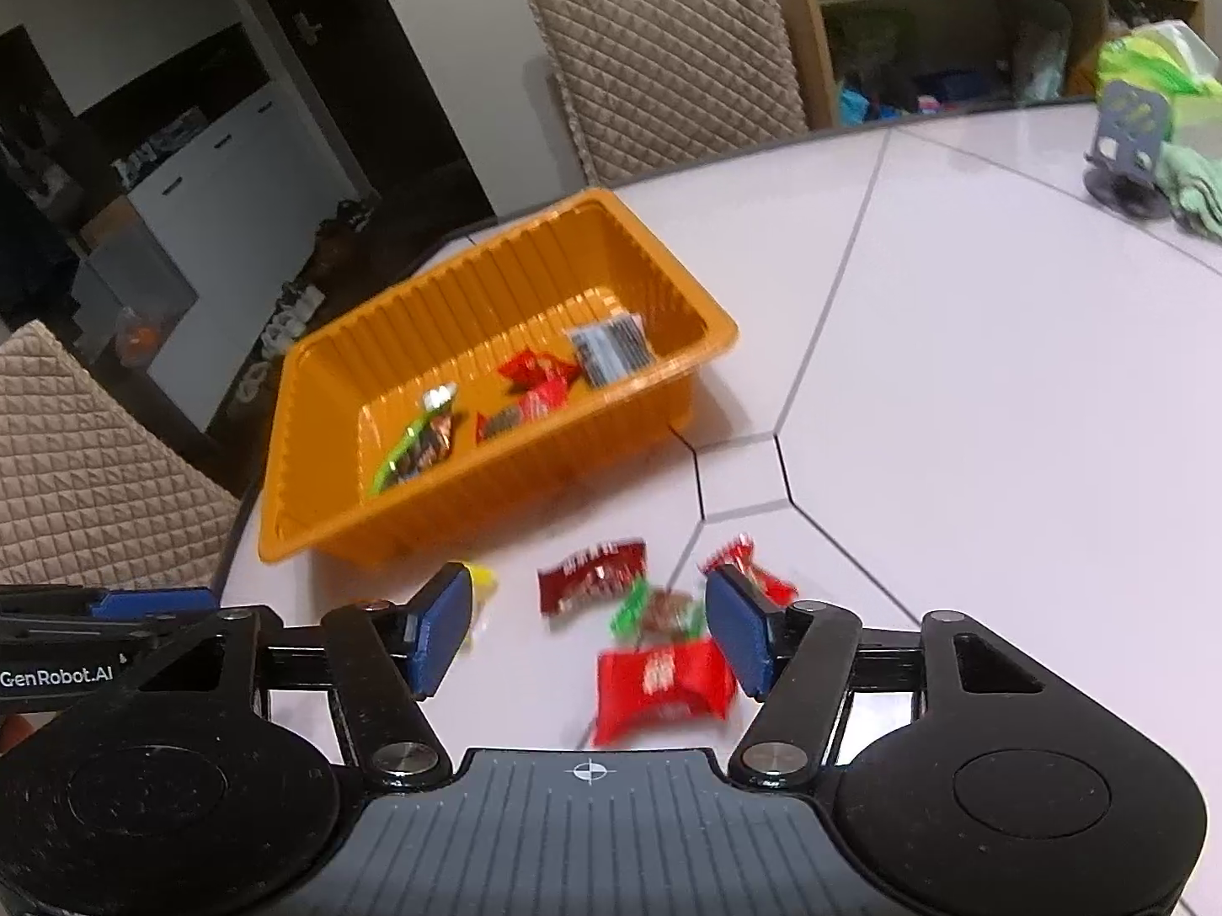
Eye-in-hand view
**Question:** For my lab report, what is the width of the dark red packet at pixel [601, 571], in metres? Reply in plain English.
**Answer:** Roughly 0.025 m.

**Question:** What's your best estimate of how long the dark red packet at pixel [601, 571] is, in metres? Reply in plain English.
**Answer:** Roughly 0.053 m.

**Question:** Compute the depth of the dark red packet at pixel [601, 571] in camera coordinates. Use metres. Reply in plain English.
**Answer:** It's 0.293 m away.

